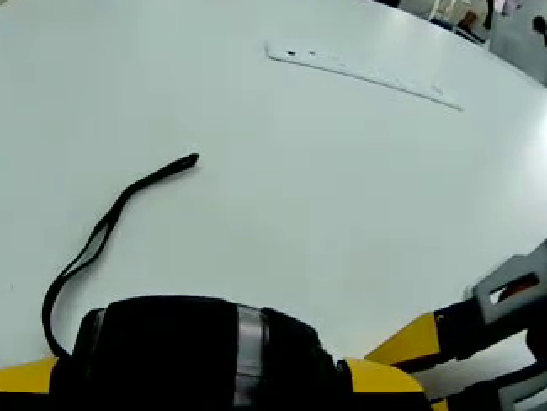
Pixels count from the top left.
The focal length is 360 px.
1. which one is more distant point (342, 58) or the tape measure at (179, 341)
For point (342, 58) versus the tape measure at (179, 341), the deeper object is point (342, 58).
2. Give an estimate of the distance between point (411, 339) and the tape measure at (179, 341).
The distance separating point (411, 339) and the tape measure at (179, 341) is roughly 4.3 inches.
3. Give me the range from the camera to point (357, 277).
Seen from the camera, point (357, 277) lies at a depth of 8.2 inches.
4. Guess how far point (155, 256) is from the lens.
The camera is separated from point (155, 256) by 7.1 inches.
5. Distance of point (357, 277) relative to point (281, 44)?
The straight-line distance between point (281, 44) and point (357, 277) is 13.1 inches.
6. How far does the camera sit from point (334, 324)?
The distance from the camera to point (334, 324) is 7.2 inches.
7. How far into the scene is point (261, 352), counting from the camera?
The photo places point (261, 352) at a depth of 3.4 inches.
